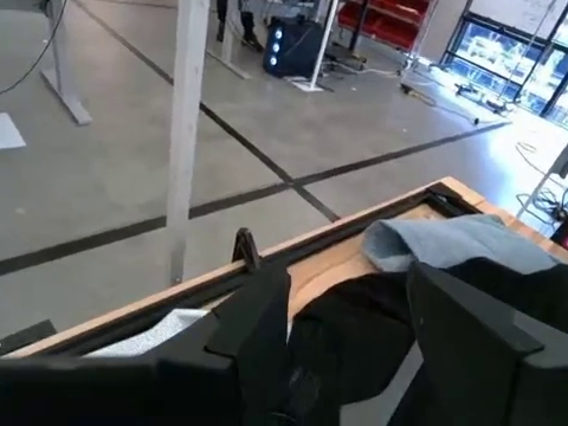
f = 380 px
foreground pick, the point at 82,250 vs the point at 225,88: the point at 82,250
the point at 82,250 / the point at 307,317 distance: 4.7 feet
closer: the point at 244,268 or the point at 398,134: the point at 244,268
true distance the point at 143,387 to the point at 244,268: 1.6 feet
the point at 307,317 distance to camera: 1.6 feet
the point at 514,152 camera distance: 13.4 feet
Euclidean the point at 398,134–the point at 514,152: 5.1 feet
